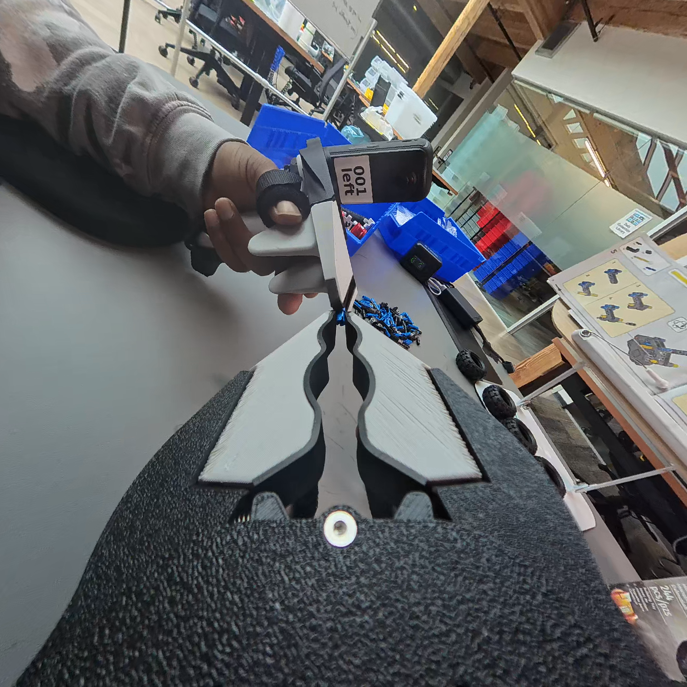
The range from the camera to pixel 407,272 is 63 cm.
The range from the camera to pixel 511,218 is 440 cm.
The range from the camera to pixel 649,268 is 39 cm.
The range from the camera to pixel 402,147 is 22 cm.
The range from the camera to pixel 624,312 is 38 cm.
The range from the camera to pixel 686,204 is 305 cm.
